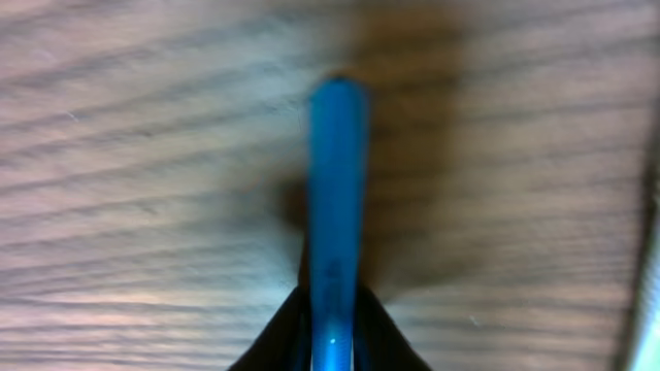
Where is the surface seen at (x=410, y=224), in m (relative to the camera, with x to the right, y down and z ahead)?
(0.022, 0.011, 0.088)

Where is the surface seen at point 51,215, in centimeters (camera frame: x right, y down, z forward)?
(-7.9, 0.9, 9.5)

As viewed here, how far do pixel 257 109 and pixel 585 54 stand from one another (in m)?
0.072

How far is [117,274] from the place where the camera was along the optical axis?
0.334 ft

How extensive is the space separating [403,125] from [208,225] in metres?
0.058

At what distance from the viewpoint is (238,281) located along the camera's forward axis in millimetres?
100

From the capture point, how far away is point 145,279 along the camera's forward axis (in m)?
0.102

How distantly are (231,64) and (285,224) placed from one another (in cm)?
4.2

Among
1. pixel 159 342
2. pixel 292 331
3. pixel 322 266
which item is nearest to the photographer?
pixel 292 331

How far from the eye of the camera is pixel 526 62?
0.234 feet

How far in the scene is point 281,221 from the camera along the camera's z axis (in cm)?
9.1

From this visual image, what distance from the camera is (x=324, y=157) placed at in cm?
8.0

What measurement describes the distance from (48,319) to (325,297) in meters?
0.097

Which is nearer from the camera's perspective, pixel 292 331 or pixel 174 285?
pixel 292 331

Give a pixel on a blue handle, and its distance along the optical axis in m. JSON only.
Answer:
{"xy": [339, 175], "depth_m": 0.081}

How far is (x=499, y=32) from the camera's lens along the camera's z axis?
7.0 cm

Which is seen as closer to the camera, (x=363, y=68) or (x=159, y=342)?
(x=363, y=68)

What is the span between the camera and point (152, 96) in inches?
3.14
